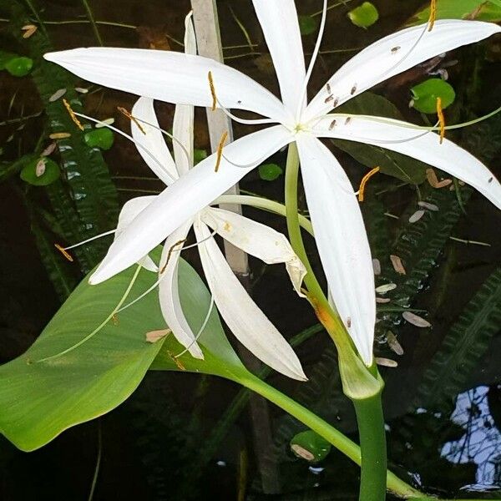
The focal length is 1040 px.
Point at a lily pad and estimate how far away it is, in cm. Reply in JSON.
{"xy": [432, 94], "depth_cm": 59.5}
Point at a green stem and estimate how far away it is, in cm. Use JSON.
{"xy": [326, 432], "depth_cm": 41.3}
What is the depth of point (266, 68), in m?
0.622
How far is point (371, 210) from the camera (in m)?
0.561
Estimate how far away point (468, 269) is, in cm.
54.9
